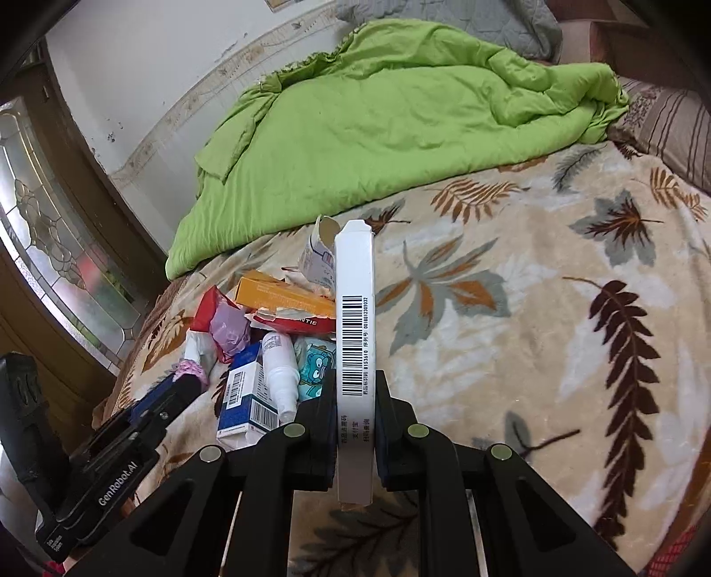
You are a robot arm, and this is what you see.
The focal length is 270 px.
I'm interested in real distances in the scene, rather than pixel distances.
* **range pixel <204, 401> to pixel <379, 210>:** 392 millimeters.
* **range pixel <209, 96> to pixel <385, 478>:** 1127 millimeters.
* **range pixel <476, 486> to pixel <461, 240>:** 279 millimeters.
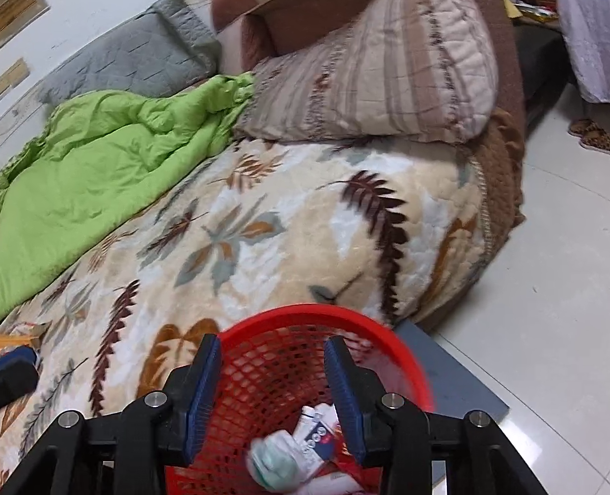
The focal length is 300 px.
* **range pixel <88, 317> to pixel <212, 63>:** 935 millimeters.
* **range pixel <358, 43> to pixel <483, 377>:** 676 millimeters.
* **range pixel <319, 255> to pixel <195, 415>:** 246 millimeters.
